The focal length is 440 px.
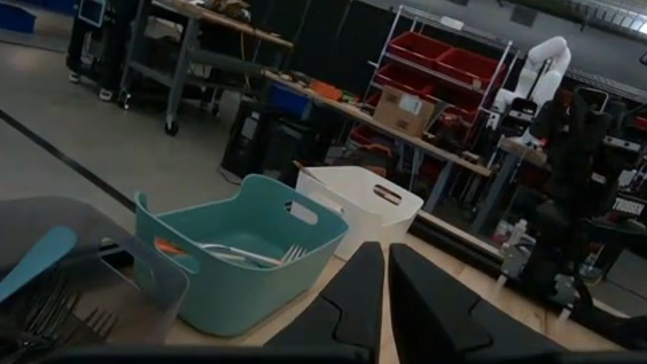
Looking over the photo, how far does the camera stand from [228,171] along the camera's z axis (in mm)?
3359

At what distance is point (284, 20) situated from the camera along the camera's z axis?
171.22 inches

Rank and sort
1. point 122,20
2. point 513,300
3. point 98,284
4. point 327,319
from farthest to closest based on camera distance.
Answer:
point 122,20, point 513,300, point 98,284, point 327,319

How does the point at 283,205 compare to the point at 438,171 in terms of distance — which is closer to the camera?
the point at 283,205

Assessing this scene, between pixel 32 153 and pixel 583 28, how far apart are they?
4764 millimetres

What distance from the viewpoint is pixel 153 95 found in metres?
4.091

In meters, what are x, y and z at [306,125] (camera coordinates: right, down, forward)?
(-0.123, -0.421, 3.254)

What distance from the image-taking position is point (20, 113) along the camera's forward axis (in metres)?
3.009

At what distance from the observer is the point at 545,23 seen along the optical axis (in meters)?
4.267

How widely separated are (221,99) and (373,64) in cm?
191.5

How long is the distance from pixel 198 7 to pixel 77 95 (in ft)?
4.150

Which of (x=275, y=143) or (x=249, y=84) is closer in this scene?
(x=275, y=143)

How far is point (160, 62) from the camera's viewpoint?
3.958m

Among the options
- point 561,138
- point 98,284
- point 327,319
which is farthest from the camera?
point 561,138

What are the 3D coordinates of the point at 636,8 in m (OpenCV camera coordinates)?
(3.006, -1.666, 3.967)

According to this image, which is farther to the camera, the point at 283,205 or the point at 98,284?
the point at 283,205

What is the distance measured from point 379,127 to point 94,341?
2.716 metres

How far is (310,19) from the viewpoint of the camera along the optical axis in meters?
4.284

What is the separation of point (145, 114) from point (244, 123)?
113.3 cm

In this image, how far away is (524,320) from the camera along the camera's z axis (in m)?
0.594

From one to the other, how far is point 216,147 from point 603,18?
12.841ft

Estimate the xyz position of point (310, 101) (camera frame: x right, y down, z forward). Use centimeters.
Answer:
(-9.9, -63.7, 345.4)

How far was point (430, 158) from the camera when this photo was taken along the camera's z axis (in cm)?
335.5
